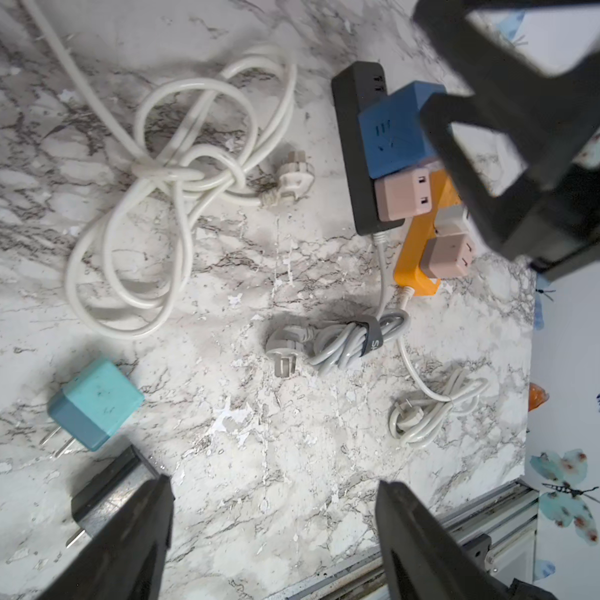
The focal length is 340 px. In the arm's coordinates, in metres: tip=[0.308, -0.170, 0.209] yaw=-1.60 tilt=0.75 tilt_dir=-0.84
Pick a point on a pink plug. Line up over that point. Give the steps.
Pink plug: pixel (403, 200)
Going straight down, the gripper lands at: (135, 387)
Gap right in the image ≈ 0.234 m
Gap up in the image ≈ 0.152 m
Image right, in the arm's axes = (cos(yaw), sin(yaw)) = (cos(-1.60), sin(-1.60)) = (-0.029, -1.000)
Image up, in the arm's axes = (-sin(yaw), cos(yaw)) = (1.000, -0.029)
Move = gap right · image right + gap up · image up = 0.234 · (-0.029, -1.000) + 0.152 · (1.000, -0.029) = (0.145, -0.238) m
Goal = tip + move = (0.308, -0.170) + (0.145, -0.238) = (0.453, -0.408) m
Distance to move = √(0.145² + (-0.238)²) = 0.279 m
Lined up before the move (within 0.02 m)? 0.279 ≥ 0.02, so no
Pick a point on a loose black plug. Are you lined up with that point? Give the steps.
Loose black plug: pixel (100, 498)
Going straight down, the gripper lands at: (135, 387)
Gap right in the image ≈ -0.022 m
Gap up in the image ≈ -0.068 m
Image right, in the arm's axes = (cos(yaw), sin(yaw)) = (cos(-1.60), sin(-1.60)) = (-0.029, -1.000)
Image up, in the arm's axes = (-sin(yaw), cos(yaw)) = (1.000, -0.029)
Move = gap right · image right + gap up · image up = -0.022 · (-0.029, -1.000) + (-0.068) · (1.000, -0.029) = (-0.067, 0.024) m
Goal = tip + move = (0.308, -0.170) + (-0.067, 0.024) = (0.241, -0.146) m
Distance to move = √((-0.067)² + 0.024²) = 0.071 m
Lined up (within 0.02 m)? 0.071 ≥ 0.02, so no
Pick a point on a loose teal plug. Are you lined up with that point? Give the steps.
Loose teal plug: pixel (93, 401)
Going straight down, the gripper lands at: (135, 387)
Gap right in the image ≈ -0.027 m
Gap up in the image ≈ -0.006 m
Image right, in the arm's axes = (cos(yaw), sin(yaw)) = (cos(-1.60), sin(-1.60)) = (-0.029, -1.000)
Image up, in the arm's axes = (-sin(yaw), cos(yaw)) = (1.000, -0.029)
Move = gap right · image right + gap up · image up = -0.027 · (-0.029, -1.000) + (-0.006) · (1.000, -0.029) = (-0.005, 0.027) m
Goal = tip + move = (0.308, -0.170) + (-0.005, 0.027) = (0.303, -0.143) m
Distance to move = √((-0.005)² + 0.027²) = 0.027 m
Lined up (within 0.02 m)? 0.027 ≥ 0.02, so no
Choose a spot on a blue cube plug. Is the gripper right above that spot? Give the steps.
Blue cube plug: pixel (393, 136)
Going straight down, the gripper lands at: (135, 387)
Gap right in the image ≈ 0.210 m
Gap up in the image ≈ 0.201 m
Image right, in the arm's axes = (cos(yaw), sin(yaw)) = (cos(-1.60), sin(-1.60)) = (-0.029, -1.000)
Image up, in the arm's axes = (-sin(yaw), cos(yaw)) = (1.000, -0.029)
Move = gap right · image right + gap up · image up = 0.210 · (-0.029, -1.000) + 0.201 · (1.000, -0.029) = (0.195, -0.216) m
Goal = tip + move = (0.308, -0.170) + (0.195, -0.216) = (0.503, -0.386) m
Distance to move = √(0.195² + (-0.216)²) = 0.291 m
Lined up (within 0.02 m)? 0.291 ≥ 0.02, so no
